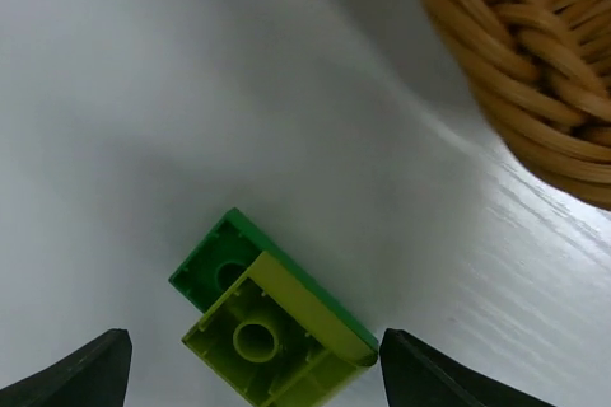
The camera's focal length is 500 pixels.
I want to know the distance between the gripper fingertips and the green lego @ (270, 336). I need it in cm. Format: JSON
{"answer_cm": 0.5}
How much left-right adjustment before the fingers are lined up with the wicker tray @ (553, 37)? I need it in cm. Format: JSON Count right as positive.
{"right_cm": 4.7}
